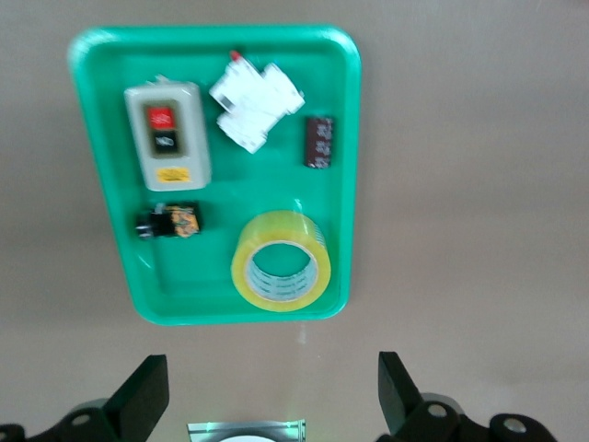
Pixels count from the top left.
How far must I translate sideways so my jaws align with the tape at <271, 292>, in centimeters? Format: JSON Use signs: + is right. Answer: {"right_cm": -2}
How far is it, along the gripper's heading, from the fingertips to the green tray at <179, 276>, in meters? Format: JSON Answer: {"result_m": 0.28}
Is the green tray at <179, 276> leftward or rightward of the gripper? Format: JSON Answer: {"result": "left"}
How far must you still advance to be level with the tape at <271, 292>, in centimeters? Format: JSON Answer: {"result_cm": 26}
